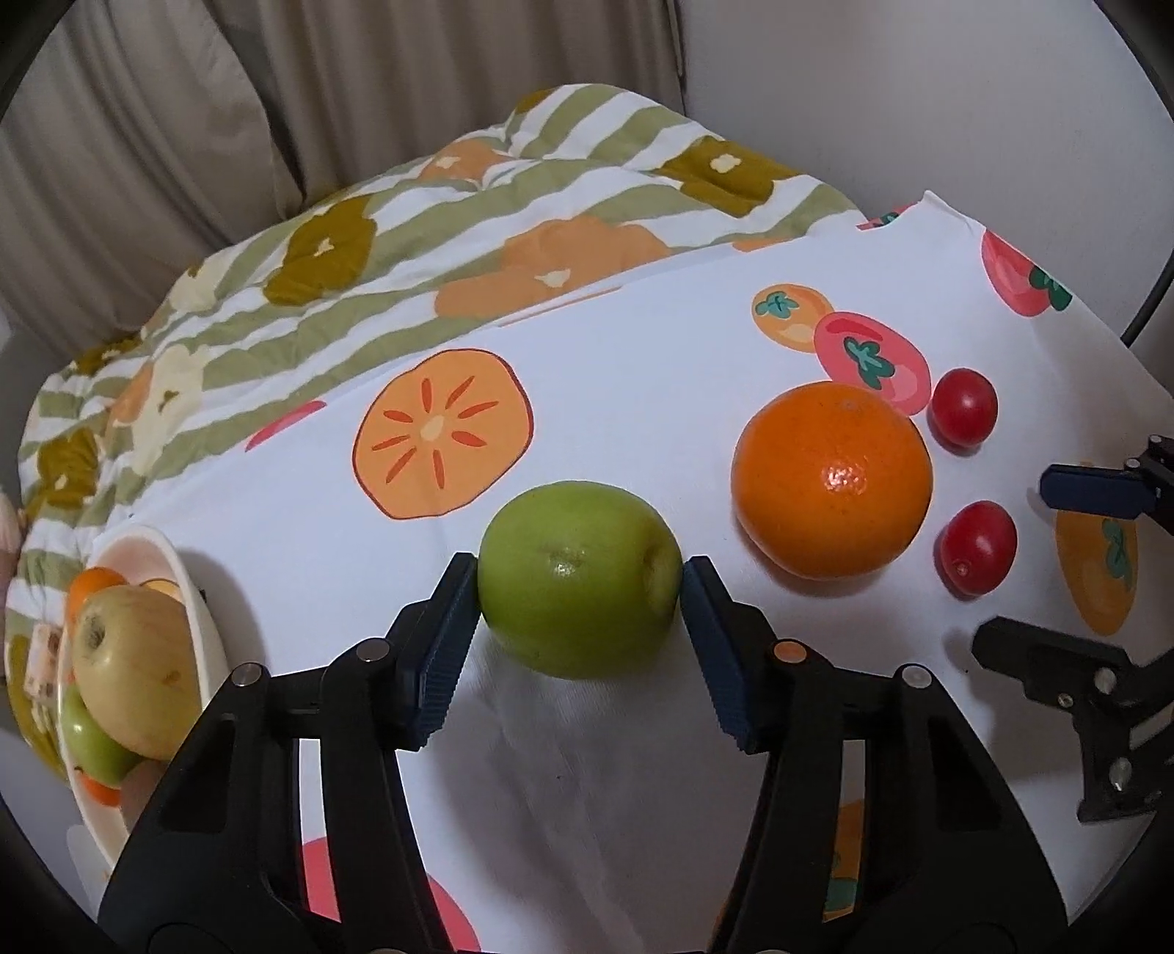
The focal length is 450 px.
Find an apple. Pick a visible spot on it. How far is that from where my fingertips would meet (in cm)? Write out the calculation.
Where the fingertips would meet: at (581, 568), depth ≈ 13.1 cm
Apple: at (580, 564), depth ≈ 9.4 cm
Ahead = object depth - fingertip depth = 9.4 - 13.1 = -3.7 cm
Right of the fingertips ≈ 0.0 cm
Down from the fingertips ≈ -1.1 cm
Distance = √(ahead² + right² + down²) = √((-3.7)² + 0.0² + (-1.1)²) = 3.9 cm
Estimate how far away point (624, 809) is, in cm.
9.8
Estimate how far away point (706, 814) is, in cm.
9.4
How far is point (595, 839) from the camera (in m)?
0.094
